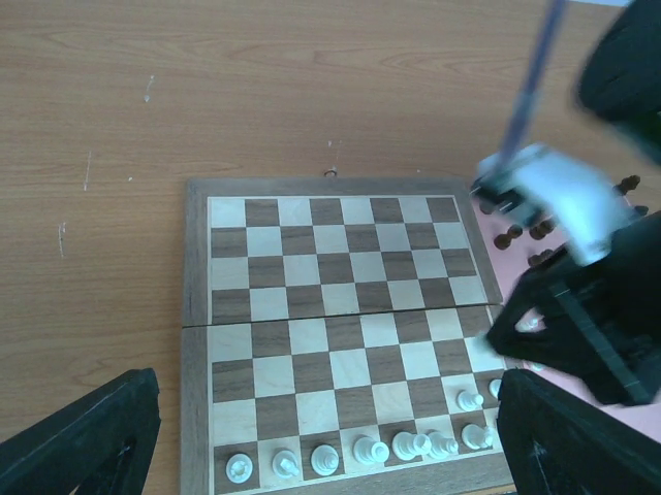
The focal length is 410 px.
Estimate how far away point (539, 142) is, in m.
0.524
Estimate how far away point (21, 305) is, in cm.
32.3
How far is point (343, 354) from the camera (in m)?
0.330
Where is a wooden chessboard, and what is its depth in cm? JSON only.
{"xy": [341, 296], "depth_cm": 35.2}
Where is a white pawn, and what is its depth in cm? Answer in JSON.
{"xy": [370, 451], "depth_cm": 27.4}
